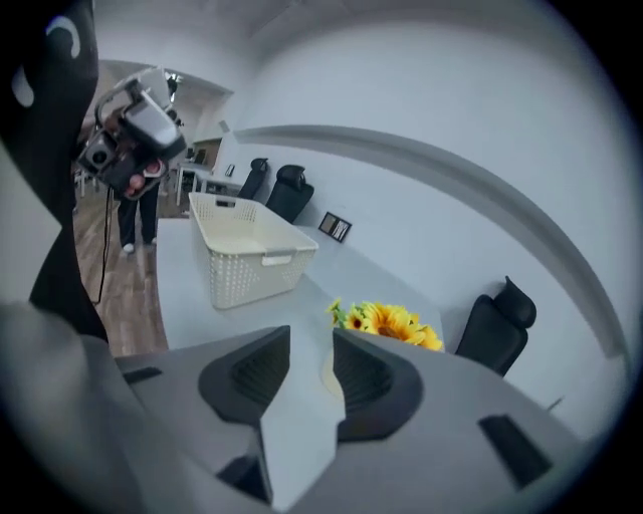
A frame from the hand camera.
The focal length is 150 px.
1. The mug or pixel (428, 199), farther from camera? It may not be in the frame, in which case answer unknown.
unknown
